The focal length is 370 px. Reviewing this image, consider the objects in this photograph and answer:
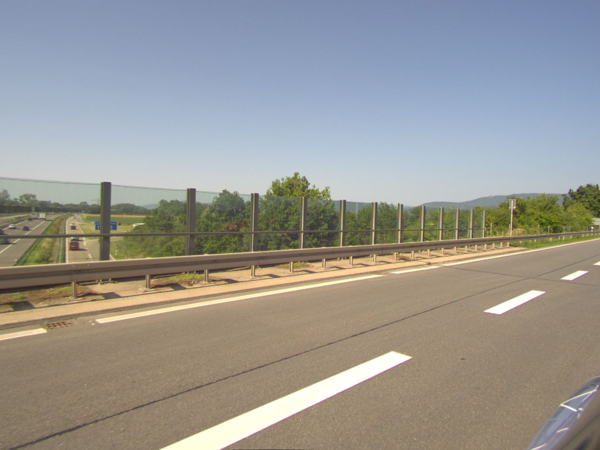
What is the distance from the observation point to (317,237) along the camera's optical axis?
35.5m

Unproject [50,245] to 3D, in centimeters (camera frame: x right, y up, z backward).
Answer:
(-478, -39, -681)

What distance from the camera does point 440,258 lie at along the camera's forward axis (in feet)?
48.6

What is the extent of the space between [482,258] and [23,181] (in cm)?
1604

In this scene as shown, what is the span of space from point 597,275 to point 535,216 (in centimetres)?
2725

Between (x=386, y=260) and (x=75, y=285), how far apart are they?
9861mm

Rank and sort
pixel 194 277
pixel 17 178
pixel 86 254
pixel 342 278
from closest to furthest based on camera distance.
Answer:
pixel 17 178, pixel 86 254, pixel 194 277, pixel 342 278

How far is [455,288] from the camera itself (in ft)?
28.4

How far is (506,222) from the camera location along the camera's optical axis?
109 feet

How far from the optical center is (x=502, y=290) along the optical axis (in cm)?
844

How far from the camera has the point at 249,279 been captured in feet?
28.1

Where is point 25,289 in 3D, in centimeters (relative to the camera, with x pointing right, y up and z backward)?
(-506, -115, -653)

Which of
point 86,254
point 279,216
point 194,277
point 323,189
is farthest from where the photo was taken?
point 323,189

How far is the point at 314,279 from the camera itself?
9336 millimetres

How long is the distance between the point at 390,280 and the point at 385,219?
3684 centimetres

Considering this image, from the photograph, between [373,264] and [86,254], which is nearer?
[86,254]

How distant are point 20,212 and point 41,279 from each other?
5.69 ft

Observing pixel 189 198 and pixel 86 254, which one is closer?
pixel 86 254

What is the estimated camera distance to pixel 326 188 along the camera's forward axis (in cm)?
3931

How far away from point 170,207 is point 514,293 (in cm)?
775

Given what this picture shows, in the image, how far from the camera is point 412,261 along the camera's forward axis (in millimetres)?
13412

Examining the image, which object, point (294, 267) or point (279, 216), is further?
point (279, 216)

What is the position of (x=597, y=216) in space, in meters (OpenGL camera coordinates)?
(45.68, 1.30, -60.94)
